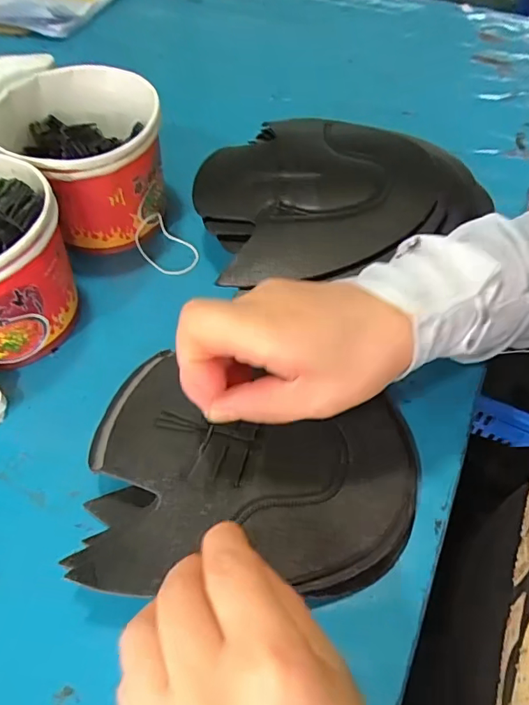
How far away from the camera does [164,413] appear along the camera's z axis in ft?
1.00

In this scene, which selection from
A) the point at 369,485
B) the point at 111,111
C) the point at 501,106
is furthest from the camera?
the point at 501,106

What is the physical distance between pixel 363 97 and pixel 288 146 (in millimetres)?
319

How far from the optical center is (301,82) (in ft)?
2.22

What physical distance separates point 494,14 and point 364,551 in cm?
69.5

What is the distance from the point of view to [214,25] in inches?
27.65

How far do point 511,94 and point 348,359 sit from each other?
1.563ft

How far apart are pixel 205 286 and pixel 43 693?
0.882 ft

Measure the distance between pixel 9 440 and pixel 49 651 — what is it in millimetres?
127

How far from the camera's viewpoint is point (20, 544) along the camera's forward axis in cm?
27.7

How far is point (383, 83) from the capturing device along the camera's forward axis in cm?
64.9

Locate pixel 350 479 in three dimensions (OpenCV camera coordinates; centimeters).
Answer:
(4.7, 7.0, 27.5)

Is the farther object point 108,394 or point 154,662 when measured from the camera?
point 108,394

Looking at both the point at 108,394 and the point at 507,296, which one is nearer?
the point at 507,296

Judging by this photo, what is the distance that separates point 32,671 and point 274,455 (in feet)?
0.52

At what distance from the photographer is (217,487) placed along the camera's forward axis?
0.895ft

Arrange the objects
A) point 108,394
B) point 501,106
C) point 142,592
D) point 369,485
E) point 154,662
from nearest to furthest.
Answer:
point 154,662, point 142,592, point 369,485, point 108,394, point 501,106

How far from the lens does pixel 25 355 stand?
345mm

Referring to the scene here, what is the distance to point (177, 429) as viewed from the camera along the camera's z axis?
29.6 centimetres

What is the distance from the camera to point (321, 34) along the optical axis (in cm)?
68.5

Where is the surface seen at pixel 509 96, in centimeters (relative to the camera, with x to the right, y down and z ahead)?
(25.8, -26.9, 54.6)

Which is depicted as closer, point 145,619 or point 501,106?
point 145,619

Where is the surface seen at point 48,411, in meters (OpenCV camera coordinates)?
(-0.140, 0.039, 0.334)
